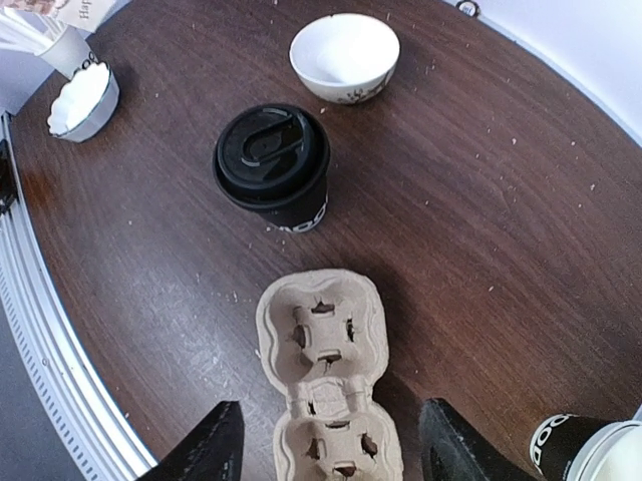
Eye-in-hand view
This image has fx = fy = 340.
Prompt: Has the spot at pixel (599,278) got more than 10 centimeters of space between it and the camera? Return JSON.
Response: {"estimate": true}

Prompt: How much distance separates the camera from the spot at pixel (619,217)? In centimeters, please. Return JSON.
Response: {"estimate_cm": 29.8}

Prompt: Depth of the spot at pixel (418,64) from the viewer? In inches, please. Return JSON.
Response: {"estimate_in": 15.0}

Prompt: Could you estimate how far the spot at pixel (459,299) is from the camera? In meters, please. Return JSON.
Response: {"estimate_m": 0.302}

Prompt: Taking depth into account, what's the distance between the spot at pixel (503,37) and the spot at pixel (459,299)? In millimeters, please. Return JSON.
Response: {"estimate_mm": 376}

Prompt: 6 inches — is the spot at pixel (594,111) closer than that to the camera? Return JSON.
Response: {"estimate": false}

